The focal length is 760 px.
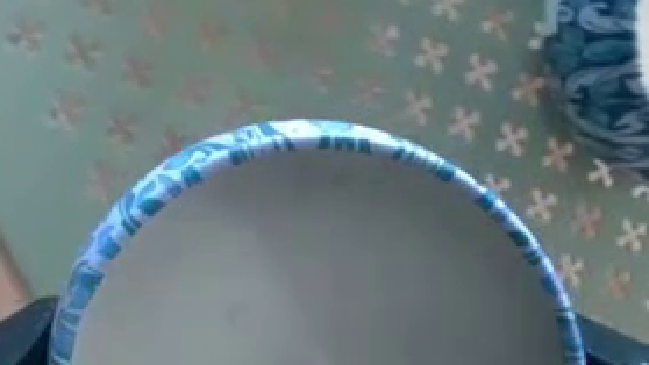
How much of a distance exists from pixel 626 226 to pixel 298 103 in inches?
3.09

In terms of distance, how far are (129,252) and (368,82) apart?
0.296 ft

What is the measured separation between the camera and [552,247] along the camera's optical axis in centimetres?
17.0

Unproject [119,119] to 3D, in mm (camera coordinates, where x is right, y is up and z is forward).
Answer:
(-41, 12, 146)

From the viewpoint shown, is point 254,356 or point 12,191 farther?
point 12,191

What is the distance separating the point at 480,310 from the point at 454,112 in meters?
0.084

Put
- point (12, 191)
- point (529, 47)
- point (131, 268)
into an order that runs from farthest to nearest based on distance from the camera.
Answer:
point (529, 47) > point (12, 191) > point (131, 268)

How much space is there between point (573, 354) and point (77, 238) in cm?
9.8

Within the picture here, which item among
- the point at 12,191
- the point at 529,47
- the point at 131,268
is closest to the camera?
the point at 131,268

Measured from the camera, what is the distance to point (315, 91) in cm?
15.5

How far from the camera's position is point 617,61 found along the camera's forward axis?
0.135m

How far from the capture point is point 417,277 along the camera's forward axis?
8.3cm

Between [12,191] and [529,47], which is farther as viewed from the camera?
[529,47]

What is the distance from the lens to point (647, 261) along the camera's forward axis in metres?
0.176

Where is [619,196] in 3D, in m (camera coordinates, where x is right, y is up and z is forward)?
(0.064, -0.003, 0.173)

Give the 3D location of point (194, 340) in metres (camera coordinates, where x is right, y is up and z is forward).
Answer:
(-0.014, -0.017, 0.080)

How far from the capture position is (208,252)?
0.260 ft

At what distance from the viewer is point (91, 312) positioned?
0.077m

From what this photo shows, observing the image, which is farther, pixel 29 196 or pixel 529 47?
pixel 529 47

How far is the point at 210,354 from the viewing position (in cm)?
8.1

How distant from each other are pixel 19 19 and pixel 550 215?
11.7 cm

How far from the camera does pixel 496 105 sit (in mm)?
165

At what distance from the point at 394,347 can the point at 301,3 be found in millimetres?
89
